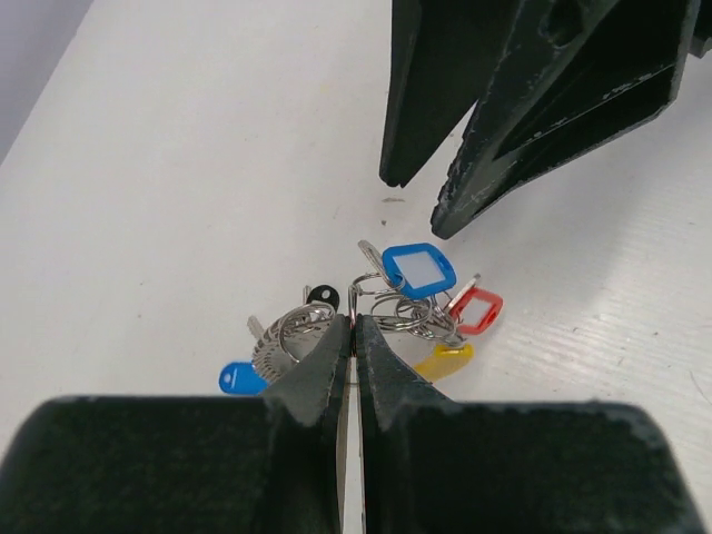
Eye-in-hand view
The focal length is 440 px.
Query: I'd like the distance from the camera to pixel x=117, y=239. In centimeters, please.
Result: 37.9 cm, roughly.
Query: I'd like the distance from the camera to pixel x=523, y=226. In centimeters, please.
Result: 25.2 cm, roughly.
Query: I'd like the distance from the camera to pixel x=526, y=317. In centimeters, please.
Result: 23.9 cm, roughly.
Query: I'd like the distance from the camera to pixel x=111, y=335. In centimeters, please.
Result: 35.1 cm, roughly.
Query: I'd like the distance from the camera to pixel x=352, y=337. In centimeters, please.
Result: 12.7 cm, roughly.
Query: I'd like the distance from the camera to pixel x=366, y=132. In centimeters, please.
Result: 31.1 cm, roughly.
